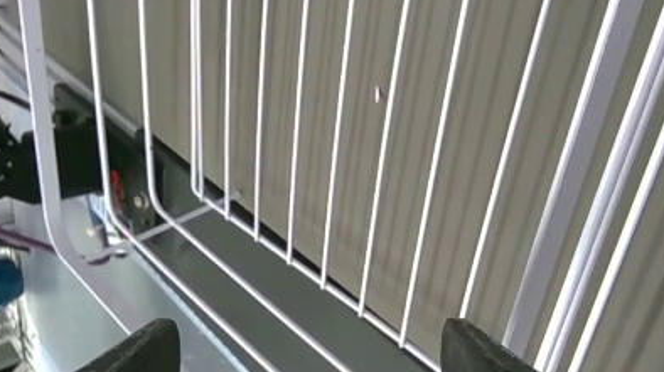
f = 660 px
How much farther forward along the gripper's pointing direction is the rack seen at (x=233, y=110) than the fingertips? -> 252 millimetres
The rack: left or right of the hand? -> Left
